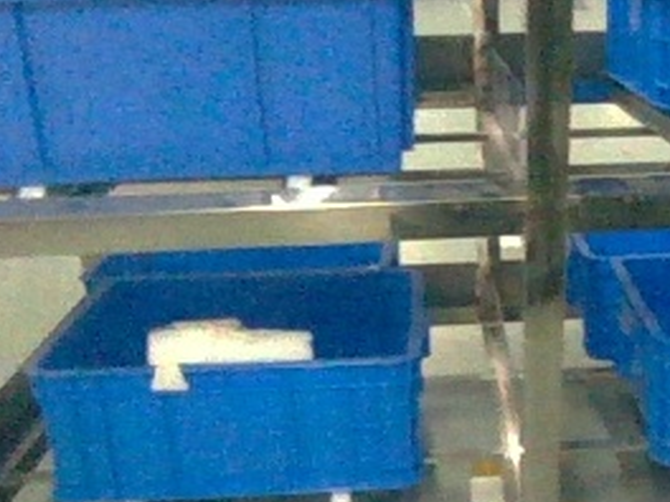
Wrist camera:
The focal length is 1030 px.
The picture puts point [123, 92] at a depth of 37 inches.
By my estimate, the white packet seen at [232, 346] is 46 inches from the camera.
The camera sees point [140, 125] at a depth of 38 inches.
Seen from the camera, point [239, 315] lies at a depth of 56 inches.
